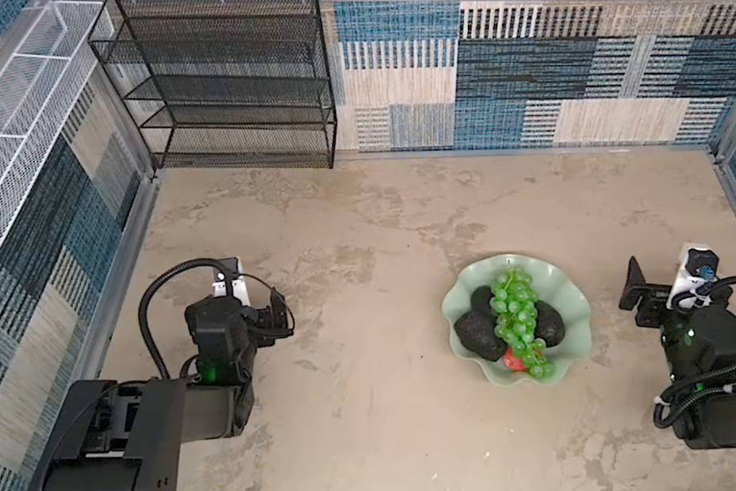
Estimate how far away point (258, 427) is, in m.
0.882
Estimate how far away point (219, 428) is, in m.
0.658
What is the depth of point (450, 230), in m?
1.109
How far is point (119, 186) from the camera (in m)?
1.174
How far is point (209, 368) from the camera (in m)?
0.739
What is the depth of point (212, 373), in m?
0.742
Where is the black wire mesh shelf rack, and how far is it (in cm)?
(211, 78), 112.3 cm
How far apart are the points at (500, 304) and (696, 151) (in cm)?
65.1
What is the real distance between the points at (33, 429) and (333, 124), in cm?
70.0
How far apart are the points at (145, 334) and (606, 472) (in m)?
0.642
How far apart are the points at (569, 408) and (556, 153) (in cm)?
54.7
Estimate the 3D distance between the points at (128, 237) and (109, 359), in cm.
27.8
